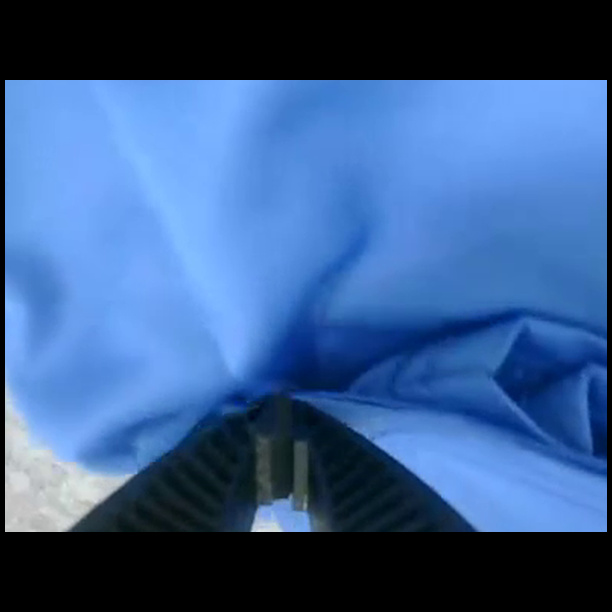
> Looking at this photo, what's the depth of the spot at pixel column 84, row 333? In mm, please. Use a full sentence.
The distance from the camera to the spot at pixel column 84, row 333 is 117 mm.
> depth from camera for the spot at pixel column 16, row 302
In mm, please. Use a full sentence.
The z-distance from the camera to the spot at pixel column 16, row 302 is 115 mm.
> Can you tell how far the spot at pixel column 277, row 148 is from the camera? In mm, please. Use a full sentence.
The camera is separated from the spot at pixel column 277, row 148 by 100 mm.
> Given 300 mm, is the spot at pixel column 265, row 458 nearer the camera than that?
yes
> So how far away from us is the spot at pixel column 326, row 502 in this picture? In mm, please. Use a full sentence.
The estimated depth of the spot at pixel column 326, row 502 from the camera is 104 mm.
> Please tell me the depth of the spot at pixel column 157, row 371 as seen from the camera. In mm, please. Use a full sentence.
The estimated depth of the spot at pixel column 157, row 371 from the camera is 119 mm.
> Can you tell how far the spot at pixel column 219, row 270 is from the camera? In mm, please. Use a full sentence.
The range from the camera to the spot at pixel column 219, row 270 is 110 mm.
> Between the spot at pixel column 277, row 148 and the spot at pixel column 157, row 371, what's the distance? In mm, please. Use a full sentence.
The real-world distance between the spot at pixel column 277, row 148 and the spot at pixel column 157, row 371 is approximately 44 mm.
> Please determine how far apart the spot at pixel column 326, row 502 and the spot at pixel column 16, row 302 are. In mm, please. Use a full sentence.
The Euclidean distance from the spot at pixel column 326, row 502 to the spot at pixel column 16, row 302 measures 60 mm.
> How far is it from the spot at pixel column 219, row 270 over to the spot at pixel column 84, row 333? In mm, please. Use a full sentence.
The distance from the spot at pixel column 219, row 270 to the spot at pixel column 84, row 333 is 27 mm.
